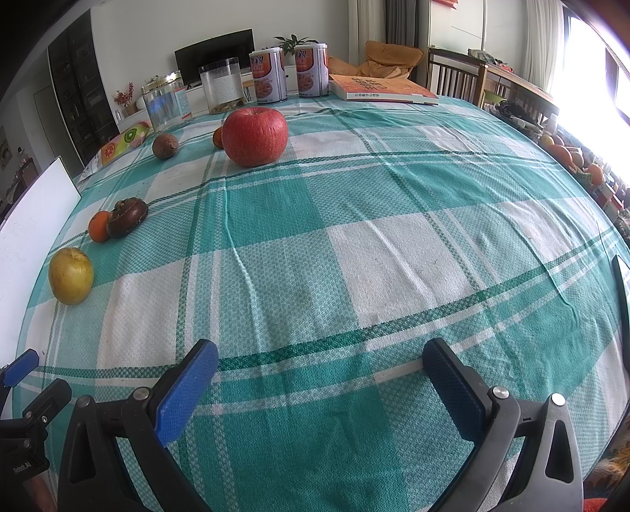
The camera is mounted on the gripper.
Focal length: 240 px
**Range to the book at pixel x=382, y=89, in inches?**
14.2 in.

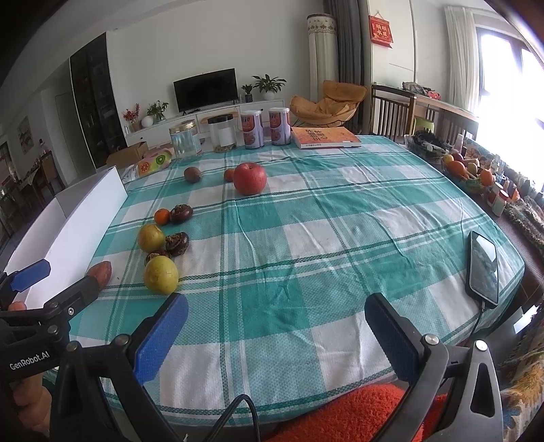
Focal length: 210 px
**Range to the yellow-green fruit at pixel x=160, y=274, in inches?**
9.0 in.

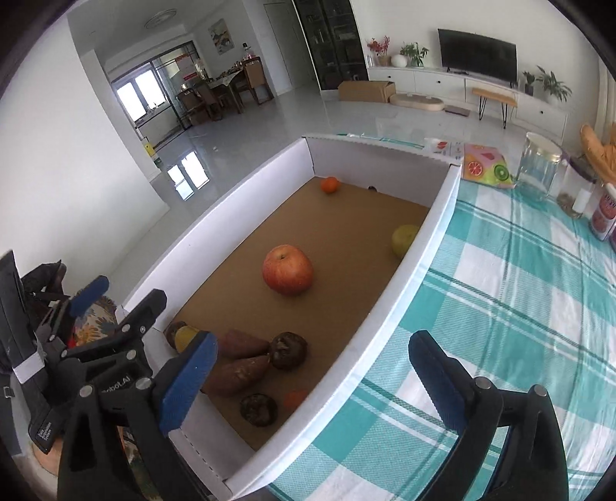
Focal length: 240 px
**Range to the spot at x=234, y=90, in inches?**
120.6 in.

